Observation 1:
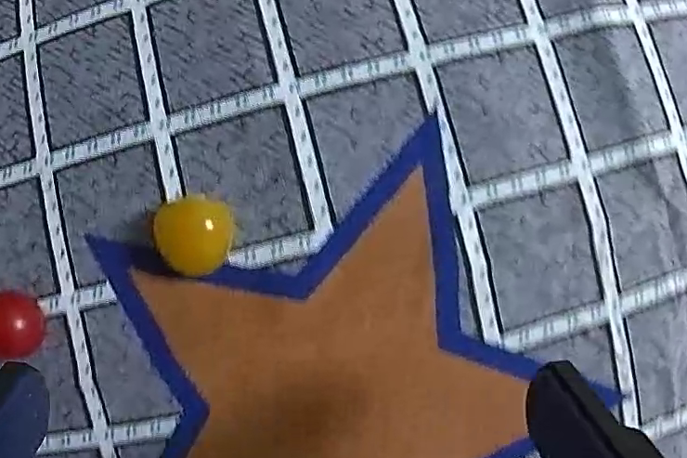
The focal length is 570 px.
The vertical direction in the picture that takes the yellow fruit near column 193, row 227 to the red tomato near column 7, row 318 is down.
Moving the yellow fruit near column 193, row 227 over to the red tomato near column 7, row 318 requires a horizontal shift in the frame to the left.
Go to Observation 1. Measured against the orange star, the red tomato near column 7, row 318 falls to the left in the image.
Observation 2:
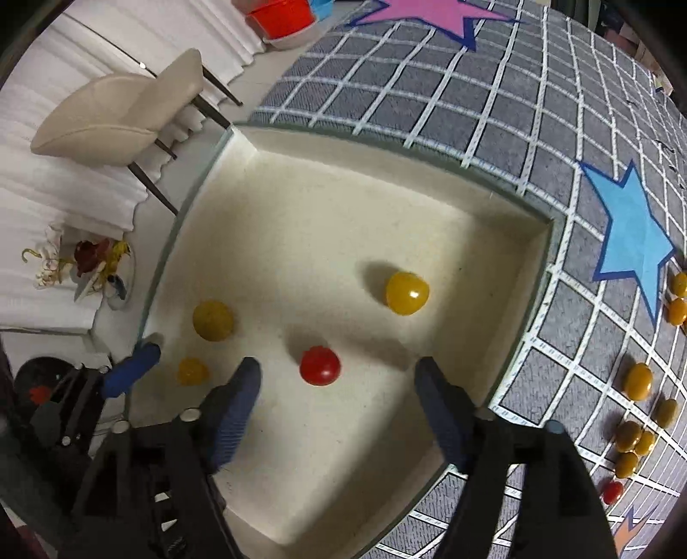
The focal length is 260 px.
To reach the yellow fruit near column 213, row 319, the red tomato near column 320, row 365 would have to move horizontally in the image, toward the left.
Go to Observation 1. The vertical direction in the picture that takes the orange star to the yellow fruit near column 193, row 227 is up.
